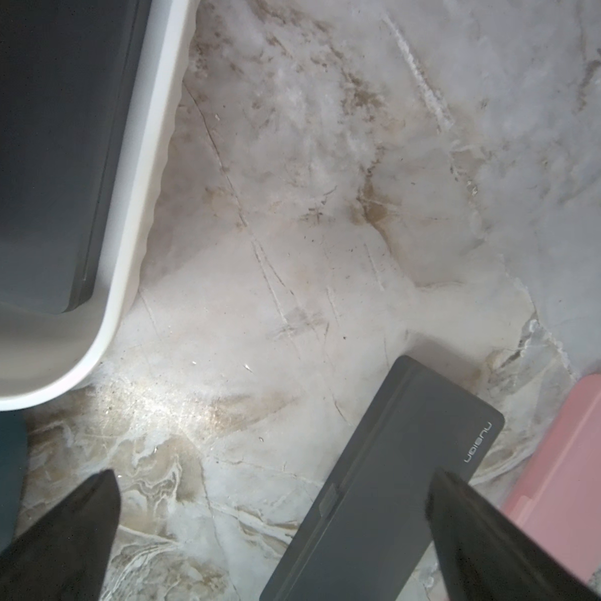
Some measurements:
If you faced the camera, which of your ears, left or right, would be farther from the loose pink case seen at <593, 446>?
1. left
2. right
2
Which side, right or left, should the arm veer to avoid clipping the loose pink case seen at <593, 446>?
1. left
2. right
1
